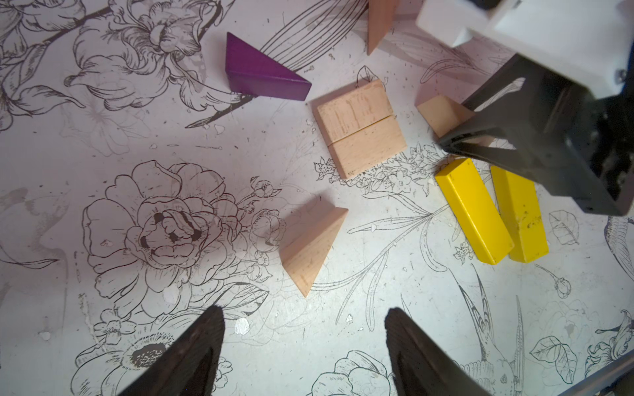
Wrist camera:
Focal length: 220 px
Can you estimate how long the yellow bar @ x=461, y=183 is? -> A ruler laid along the yellow bar @ x=461, y=183 would read about 9.5 centimeters.
